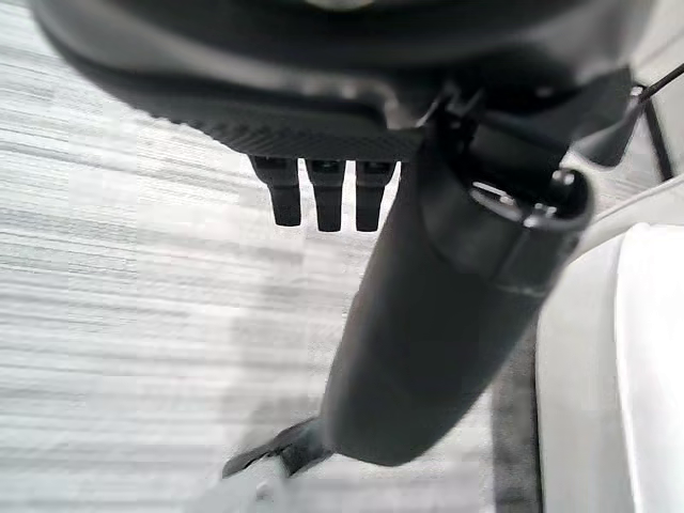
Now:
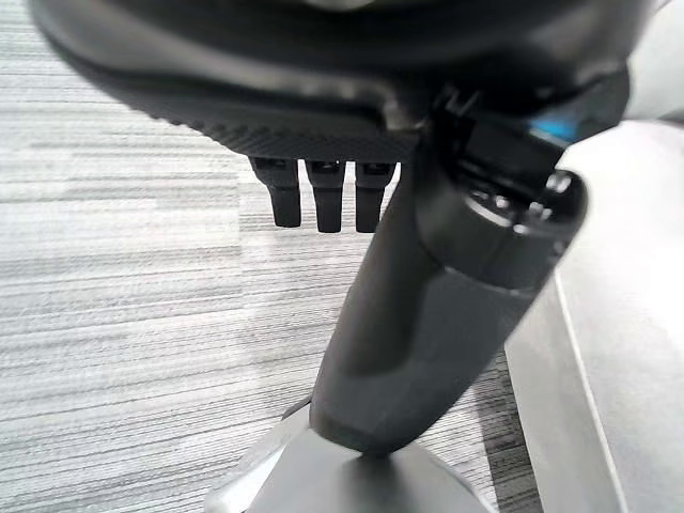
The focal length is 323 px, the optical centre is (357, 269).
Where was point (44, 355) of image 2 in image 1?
[111, 316]
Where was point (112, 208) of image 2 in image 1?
[198, 193]
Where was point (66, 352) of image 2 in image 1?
[132, 318]
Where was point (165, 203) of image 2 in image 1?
[245, 198]
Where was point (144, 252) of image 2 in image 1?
[219, 240]
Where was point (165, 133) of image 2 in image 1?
hidden
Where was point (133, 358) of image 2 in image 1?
[189, 338]
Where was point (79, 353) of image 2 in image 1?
[143, 322]
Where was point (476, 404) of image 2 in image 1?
[492, 458]
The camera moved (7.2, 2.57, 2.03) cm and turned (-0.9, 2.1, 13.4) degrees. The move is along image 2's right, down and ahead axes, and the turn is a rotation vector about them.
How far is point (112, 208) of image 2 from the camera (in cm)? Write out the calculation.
Same point in image 1: (198, 193)
Lens distortion: small
With the camera's turn undone = (198, 193) rotated by (0.9, -2.1, -13.4) degrees = (168, 227)
Disparity in x = 168 − 112 = 56 px
Pixels from centre = 168 − 357 = -189 px
Depth = (focal length × move right − pixels from centre × move ahead) / disparity = (323 × 7.2 − (-189) × 2.03) / 56 = (2325.6 − (-383.67)) / 56 = 2709.27 / 56 = 48.4 cm
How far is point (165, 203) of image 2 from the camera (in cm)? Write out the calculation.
Same point in image 1: (245, 198)
Lens distortion: small
With the camera's turn undone = (245, 198) rotated by (0.9, -2.1, -13.4) degrees = (217, 221)
Disparity in x = 217 − 165 = 52 px
Pixels from centre = 217 − 357 = -140 px
Depth = (focal length × move right − pixels from centre × move ahead) / disparity = (323 × 7.2 − (-140) × 2.03) / 52 = (2325.6 − (-284.2)) / 52 = 2609.8 / 52 = 50.2 cm
